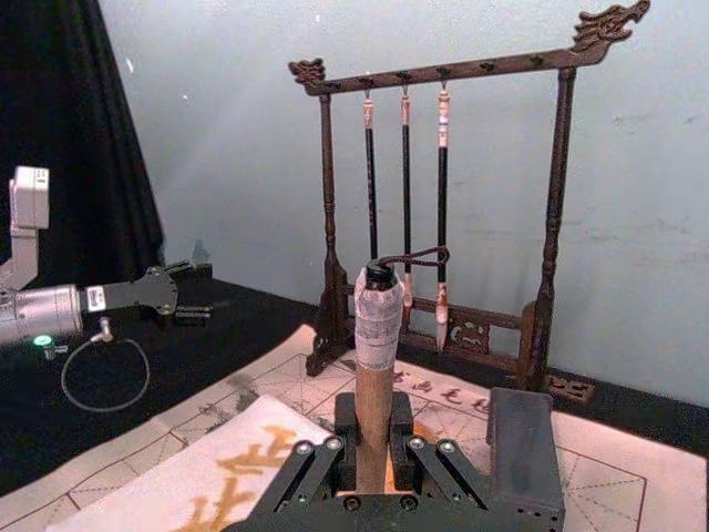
(1) Say whether the spot at pixel (125, 160) is located less than 2 m from the camera that shot this.
Solution: Yes
(2) Please determine whether the spot at pixel (249, 65) is closer to the camera than the spot at pixel (233, 420).
Solution: No
(3) Length of the straight line joining the spot at pixel (125, 160) and the spot at pixel (217, 451)?
Solution: 0.780 m
(4) Could you work out the distance between the spot at pixel (233, 420) and the spot at pixel (252, 500)?
Solution: 0.115 m
(5) Checking: how far is the spot at pixel (474, 439) from my camera right now?
Solution: 0.417 m
(6) Depth to the spot at pixel (322, 18), please.
Solution: 0.597 m
(7) Depth reading at the spot at pixel (252, 500)?
Solution: 0.365 m
